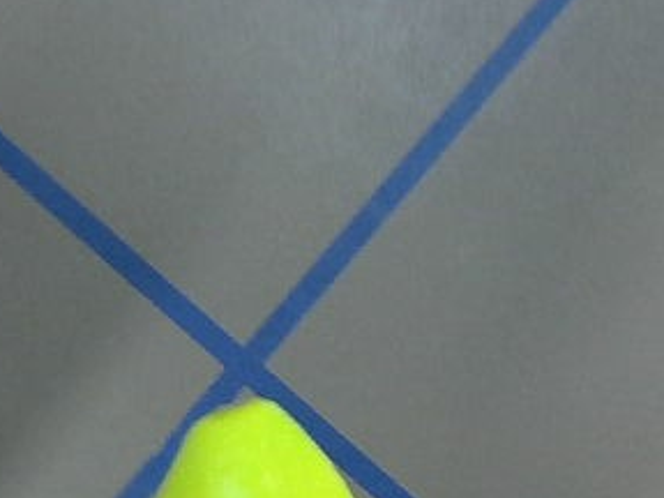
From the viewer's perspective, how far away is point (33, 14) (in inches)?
15.48

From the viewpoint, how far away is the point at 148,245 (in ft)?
1.283

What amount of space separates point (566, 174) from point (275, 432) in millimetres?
297

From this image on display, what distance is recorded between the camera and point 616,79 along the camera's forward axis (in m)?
0.432

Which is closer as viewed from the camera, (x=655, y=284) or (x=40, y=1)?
(x=40, y=1)

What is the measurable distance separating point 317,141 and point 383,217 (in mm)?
38

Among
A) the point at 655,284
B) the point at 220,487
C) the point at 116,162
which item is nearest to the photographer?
the point at 220,487

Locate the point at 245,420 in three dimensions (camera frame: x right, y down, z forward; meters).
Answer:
(-0.012, 0.025, 0.150)

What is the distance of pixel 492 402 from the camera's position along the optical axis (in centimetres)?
40.6

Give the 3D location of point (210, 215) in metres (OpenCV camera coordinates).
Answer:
(-0.045, -0.012, 0.396)

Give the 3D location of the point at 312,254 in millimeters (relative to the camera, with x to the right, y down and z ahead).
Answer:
(-8, 2, 401)

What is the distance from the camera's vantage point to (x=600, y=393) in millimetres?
415

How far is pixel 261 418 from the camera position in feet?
0.495

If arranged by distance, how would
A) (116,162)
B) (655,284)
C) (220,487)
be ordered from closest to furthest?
(220,487)
(116,162)
(655,284)

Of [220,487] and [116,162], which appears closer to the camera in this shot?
[220,487]

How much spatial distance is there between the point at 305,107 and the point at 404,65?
0.138ft

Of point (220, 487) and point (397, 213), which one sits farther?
point (397, 213)

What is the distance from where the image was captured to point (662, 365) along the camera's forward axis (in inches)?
16.56

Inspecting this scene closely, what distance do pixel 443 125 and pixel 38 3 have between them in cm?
15.9

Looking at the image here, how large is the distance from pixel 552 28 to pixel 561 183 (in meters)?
0.060

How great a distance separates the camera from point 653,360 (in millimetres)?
420

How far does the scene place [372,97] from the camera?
415 mm

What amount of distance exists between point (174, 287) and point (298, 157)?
0.068 m
